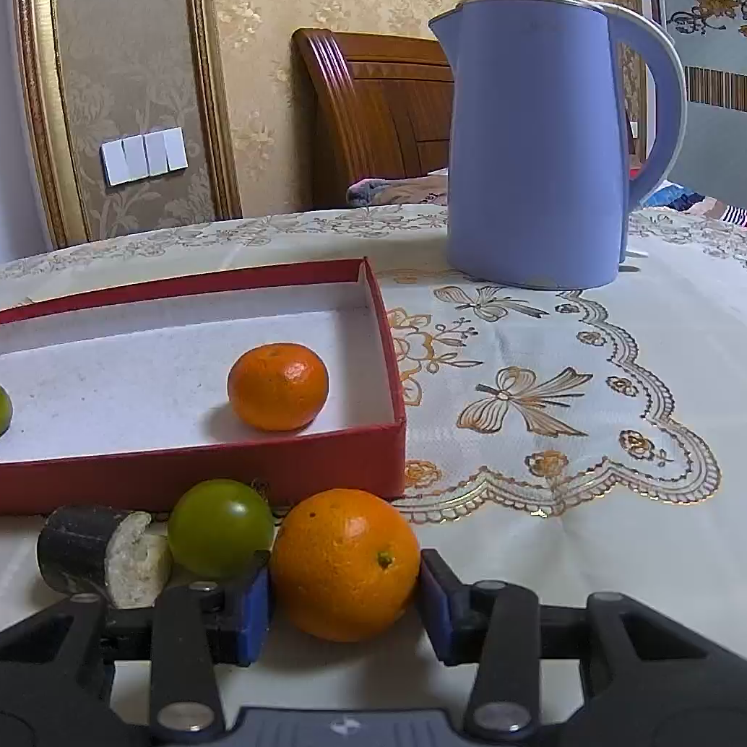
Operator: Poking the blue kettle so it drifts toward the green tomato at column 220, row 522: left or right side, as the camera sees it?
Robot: right
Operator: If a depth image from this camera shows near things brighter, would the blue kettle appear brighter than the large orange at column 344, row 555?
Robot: no
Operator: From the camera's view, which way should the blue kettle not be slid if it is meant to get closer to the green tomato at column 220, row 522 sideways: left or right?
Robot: right
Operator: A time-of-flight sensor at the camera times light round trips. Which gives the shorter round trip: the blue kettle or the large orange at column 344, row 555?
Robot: the large orange
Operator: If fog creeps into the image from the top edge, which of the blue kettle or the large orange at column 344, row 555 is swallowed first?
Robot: the blue kettle
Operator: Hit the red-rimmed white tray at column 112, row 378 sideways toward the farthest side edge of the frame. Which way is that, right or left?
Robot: right
